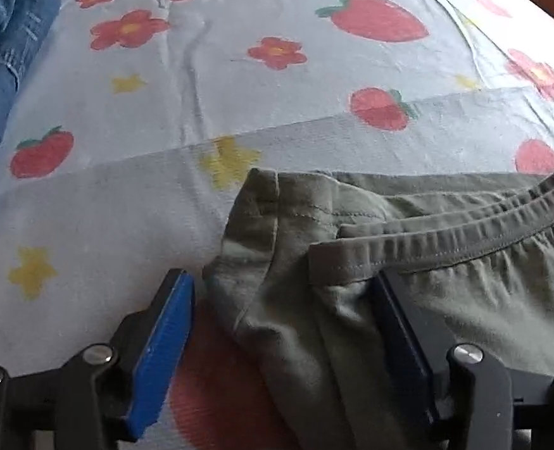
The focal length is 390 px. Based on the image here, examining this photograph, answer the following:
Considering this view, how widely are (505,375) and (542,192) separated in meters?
0.110

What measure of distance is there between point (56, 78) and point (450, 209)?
8.56 inches

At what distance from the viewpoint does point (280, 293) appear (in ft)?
0.371

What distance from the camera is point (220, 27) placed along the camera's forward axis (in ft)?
0.736

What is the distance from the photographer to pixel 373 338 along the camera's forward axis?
101mm

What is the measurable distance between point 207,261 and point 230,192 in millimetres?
32

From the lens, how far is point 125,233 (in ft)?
0.450

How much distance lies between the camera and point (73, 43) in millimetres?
209

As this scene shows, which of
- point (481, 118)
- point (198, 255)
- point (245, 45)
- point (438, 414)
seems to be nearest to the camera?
point (438, 414)

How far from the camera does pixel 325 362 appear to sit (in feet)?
0.338

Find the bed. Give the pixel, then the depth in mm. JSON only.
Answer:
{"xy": [192, 63], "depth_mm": 199}

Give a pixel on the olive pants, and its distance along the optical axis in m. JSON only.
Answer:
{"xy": [477, 291], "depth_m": 0.118}

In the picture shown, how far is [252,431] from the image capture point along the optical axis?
10.4 cm

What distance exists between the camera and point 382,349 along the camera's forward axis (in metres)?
0.099

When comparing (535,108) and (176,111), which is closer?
(176,111)

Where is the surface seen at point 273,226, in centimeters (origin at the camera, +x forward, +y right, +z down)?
(12.0, -0.1, 0.1)

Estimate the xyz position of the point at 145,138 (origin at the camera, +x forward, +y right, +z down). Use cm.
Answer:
(16.5, -5.9, -3.8)

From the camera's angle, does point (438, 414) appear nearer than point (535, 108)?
Yes

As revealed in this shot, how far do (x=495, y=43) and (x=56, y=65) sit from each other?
0.321 metres
